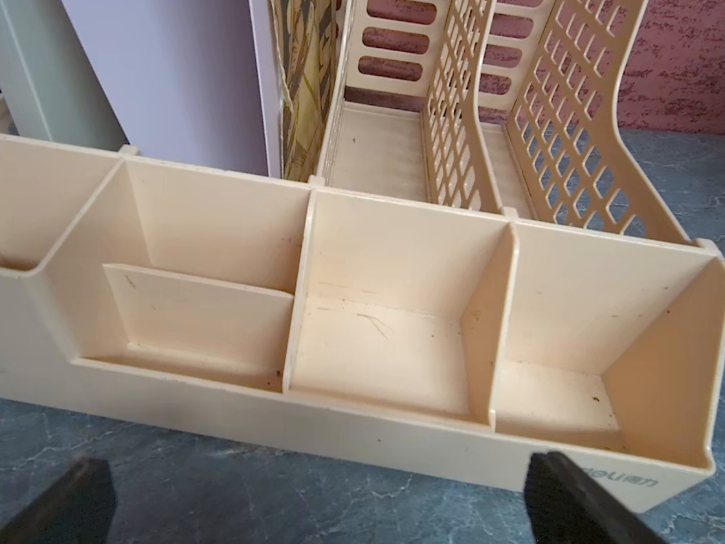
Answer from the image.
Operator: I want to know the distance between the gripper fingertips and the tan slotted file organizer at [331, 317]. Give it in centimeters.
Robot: 11.6
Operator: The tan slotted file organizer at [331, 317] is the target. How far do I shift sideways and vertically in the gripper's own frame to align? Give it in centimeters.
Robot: 0.6 to the right; 4.3 down
